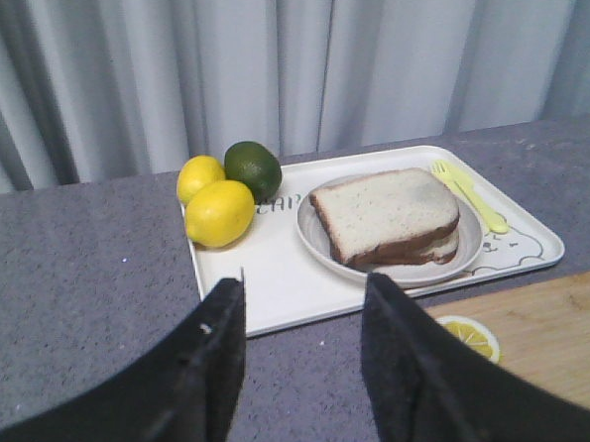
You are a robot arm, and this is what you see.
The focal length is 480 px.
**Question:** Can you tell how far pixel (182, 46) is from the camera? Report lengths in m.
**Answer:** Its depth is about 0.601 m.

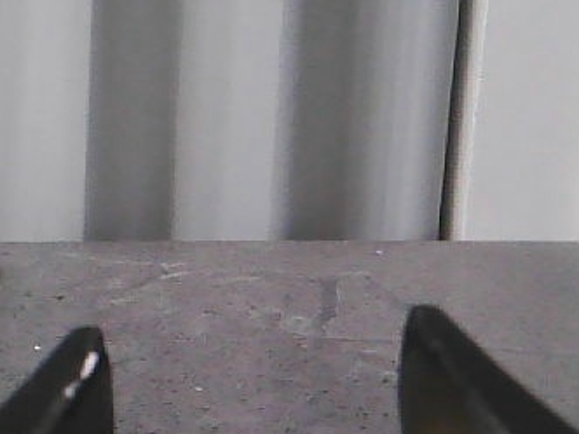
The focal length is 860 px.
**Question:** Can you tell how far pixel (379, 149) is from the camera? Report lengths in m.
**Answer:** Its depth is about 0.786 m.

